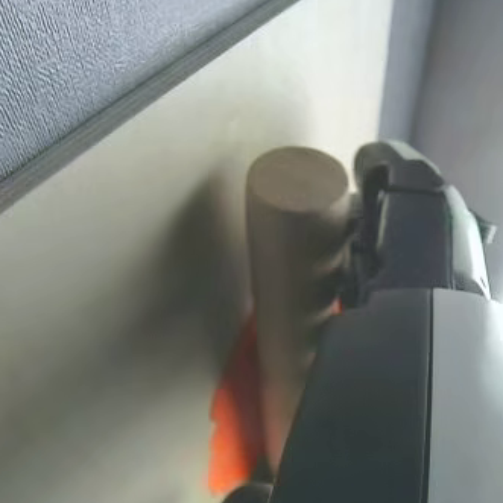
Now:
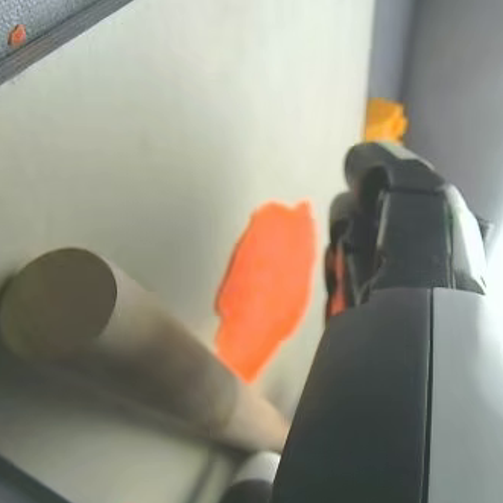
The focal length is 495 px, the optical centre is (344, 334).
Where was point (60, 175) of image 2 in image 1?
[27, 330]
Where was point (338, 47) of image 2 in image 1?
[346, 133]
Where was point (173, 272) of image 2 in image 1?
[164, 393]
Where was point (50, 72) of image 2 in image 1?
[15, 223]
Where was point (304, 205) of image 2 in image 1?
hidden
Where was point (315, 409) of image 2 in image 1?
on the gripper
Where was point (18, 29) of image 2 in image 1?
out of view
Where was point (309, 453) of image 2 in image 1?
on the gripper
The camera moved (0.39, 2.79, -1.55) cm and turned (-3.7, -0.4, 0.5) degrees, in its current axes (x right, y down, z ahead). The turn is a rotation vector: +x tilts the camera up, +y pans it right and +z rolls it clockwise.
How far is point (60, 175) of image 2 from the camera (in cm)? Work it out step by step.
Match in image 1: (27, 330)
Lens distortion: too large to triangulate
Estimated depth: about 10.3 cm
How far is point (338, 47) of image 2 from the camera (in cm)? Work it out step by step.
Match in image 1: (346, 133)
Lens distortion: small
Without the rotation = (346, 133) rotated by (3.7, 0.4, -0.5) degrees = (348, 95)
Shift in y = 95 - 47 = 48 px
Pixels from centre = 95 - 334 = -239 px
Depth = (focal length * move down - pixels from centre * move ahead) / shift = (495 * 2.79 - (-239) * (-1.55)) / 48 = (1381.05 - 370.45) / 48 = 1010.6 / 48 = 21.1 cm
